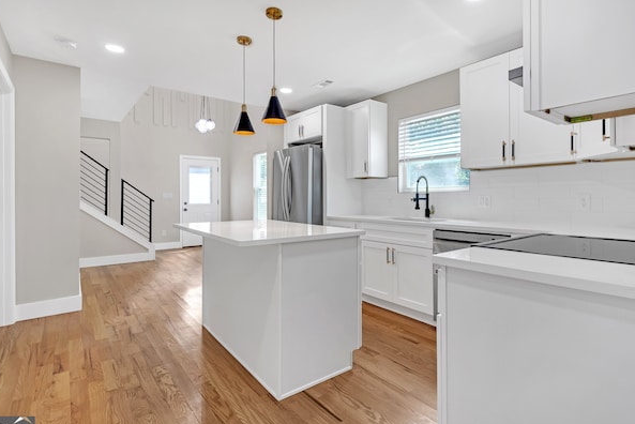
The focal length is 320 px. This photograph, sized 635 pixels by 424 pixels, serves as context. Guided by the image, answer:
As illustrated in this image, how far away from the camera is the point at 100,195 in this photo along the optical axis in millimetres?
6191

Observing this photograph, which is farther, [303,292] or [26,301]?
[26,301]

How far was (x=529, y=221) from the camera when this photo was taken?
2882 millimetres

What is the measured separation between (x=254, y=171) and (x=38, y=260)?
434 cm

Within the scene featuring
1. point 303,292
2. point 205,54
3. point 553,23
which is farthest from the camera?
point 205,54

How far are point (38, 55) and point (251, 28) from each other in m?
2.19

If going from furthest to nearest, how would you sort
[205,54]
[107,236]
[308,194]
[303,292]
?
[107,236]
[308,194]
[205,54]
[303,292]

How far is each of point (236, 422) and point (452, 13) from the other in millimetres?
3031

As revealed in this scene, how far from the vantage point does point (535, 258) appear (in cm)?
113

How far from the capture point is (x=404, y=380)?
2.07 meters

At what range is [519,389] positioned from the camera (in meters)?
1.00

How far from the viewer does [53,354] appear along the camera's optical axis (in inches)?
93.3

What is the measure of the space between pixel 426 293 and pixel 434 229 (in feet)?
1.97

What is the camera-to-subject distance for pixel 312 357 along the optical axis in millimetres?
2008

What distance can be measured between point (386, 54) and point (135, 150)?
19.1ft

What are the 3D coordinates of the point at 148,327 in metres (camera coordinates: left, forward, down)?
(1.55, 2.90, 1.05)

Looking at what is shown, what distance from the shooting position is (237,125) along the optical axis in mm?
2939

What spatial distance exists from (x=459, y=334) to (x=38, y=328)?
3.55m

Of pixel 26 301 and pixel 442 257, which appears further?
pixel 26 301

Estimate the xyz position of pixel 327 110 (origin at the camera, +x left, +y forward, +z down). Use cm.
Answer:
(-12, 406, -128)

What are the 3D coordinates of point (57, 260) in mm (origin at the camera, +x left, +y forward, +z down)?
(2660, 3208, 498)

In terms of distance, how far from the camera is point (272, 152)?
523cm
